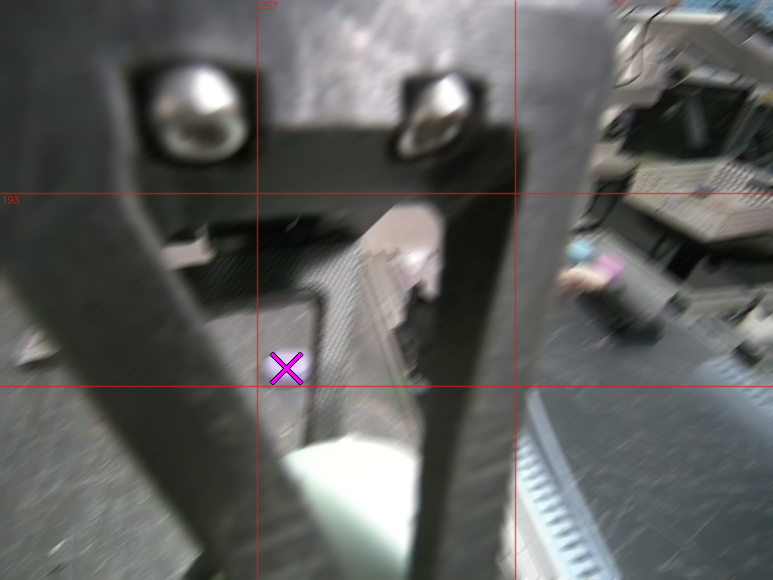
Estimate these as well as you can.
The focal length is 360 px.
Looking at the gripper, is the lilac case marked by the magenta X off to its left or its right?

Left.

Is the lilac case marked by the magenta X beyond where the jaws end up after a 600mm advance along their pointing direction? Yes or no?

No.

